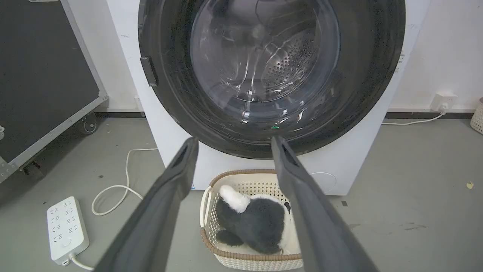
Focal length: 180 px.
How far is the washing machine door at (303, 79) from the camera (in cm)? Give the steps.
Actual size ≈ 47.5 cm
Edge pixels: (147, 79), (390, 79)
Size in pixels = 390 − 147 = 243 px
Distance from the camera = focal length × actual size / size in pixels = 180 × 47.5 / 243 = 35.2 cm
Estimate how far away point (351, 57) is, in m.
0.36
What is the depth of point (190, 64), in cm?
41.3
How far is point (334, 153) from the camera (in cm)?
50.6
